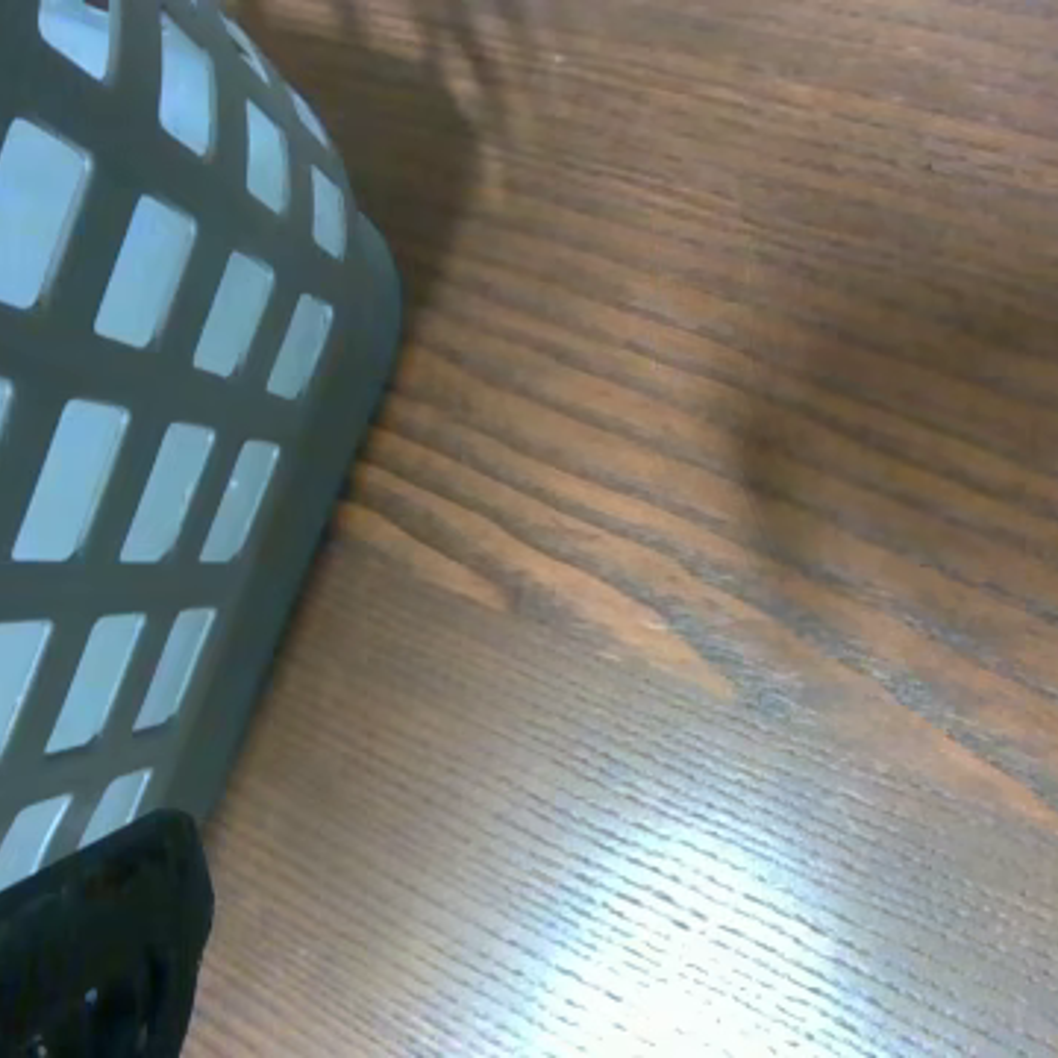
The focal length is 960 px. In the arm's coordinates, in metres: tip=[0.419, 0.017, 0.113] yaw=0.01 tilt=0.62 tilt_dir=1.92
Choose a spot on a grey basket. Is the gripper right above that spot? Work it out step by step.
Grey basket: at (57, 298)
Spot straight below the gripper: (770, 750)
Gap right in the picture ≈ -0.080 m
Gap up in the picture ≈ 0.066 m
Picture right, in the arm's axes = (cos(yaw), sin(yaw)) = (cos(0.01), sin(0.01)) = (1.000, 0.010)
Picture up, in the arm's axes = (-sin(yaw), cos(yaw)) = (-0.010, 1.000)
Move = gap right · picture right + gap up · picture up = -0.080 · (1.000, 0.010) + 0.066 · (-0.010, 1.000) = (-0.081, 0.065) m
New position = tip + move = (0.419, 0.017) + (-0.081, 0.065) = (0.338, 0.082) m
Distance to move = √((-0.081)² + 0.065²) = 0.104 m
Lined up (within 0.02 m)? 0.104 ≥ 0.02, so no
